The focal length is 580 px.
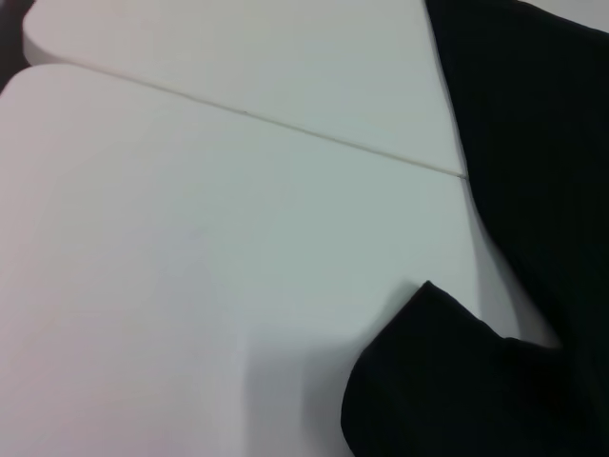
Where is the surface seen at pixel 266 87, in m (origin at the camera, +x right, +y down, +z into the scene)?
(-0.019, -0.091, 0.364)

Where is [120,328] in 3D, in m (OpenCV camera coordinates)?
(-0.071, 0.039, 0.234)

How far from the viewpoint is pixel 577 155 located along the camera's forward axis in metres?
0.413

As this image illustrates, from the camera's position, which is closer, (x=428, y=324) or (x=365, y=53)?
(x=428, y=324)

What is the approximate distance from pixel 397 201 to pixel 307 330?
0.370ft

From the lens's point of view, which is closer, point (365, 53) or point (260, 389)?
point (260, 389)

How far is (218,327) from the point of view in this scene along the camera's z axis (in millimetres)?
247

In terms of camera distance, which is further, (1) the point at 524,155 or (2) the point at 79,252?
(1) the point at 524,155

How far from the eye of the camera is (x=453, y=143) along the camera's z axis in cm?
39.0

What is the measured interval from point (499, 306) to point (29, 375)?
0.742 ft

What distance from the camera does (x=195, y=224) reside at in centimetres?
28.0

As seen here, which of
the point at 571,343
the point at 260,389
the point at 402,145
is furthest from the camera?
the point at 402,145

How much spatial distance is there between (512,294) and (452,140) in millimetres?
121

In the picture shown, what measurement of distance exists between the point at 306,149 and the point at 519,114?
0.182 m

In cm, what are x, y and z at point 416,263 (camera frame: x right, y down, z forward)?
(6.3, 1.7, 31.0)

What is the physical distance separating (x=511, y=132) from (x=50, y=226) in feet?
1.013

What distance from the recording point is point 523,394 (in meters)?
0.276

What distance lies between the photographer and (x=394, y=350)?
268mm

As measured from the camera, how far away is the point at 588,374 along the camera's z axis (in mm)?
284

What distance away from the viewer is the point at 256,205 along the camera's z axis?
0.301 metres

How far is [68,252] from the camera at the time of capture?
24.9cm

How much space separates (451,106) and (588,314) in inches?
6.99

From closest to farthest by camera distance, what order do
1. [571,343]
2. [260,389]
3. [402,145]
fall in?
1. [260,389]
2. [571,343]
3. [402,145]
